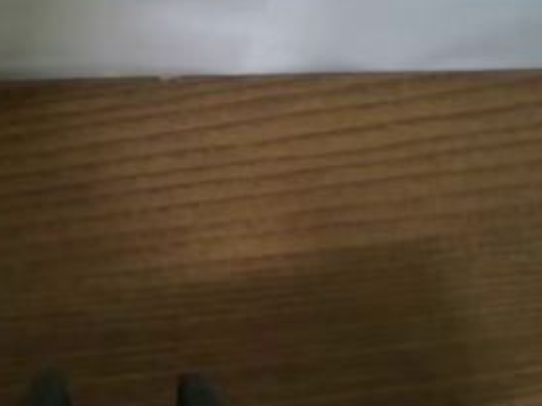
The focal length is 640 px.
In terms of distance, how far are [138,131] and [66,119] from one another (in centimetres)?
3.0

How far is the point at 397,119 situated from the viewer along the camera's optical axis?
0.943ft

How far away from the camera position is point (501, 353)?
253 mm

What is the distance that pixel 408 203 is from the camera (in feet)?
0.89

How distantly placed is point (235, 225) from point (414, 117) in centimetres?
9.7

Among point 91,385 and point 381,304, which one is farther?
point 381,304

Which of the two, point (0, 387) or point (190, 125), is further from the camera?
point (190, 125)

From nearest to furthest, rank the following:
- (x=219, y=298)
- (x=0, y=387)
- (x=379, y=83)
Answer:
1. (x=0, y=387)
2. (x=219, y=298)
3. (x=379, y=83)

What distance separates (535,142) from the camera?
0.987ft

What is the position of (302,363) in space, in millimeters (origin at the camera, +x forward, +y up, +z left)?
(229, -55, -9)

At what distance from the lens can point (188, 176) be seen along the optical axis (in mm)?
247

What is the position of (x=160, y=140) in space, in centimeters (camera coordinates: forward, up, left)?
(25.1, 2.5, 4.4)

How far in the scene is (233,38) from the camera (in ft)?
0.84

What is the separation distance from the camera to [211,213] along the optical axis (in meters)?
0.24

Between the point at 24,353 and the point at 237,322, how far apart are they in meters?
0.07

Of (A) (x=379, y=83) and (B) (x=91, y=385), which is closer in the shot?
(B) (x=91, y=385)

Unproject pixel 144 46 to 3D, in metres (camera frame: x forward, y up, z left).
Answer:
(0.247, 0.062, 0.050)

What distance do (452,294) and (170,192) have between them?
0.11 meters

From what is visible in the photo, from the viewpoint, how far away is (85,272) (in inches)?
8.65

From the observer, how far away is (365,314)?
9.60 inches

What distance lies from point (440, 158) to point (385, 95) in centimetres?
3.5

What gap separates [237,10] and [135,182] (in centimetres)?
7.6

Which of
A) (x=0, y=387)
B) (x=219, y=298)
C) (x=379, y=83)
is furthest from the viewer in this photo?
(x=379, y=83)
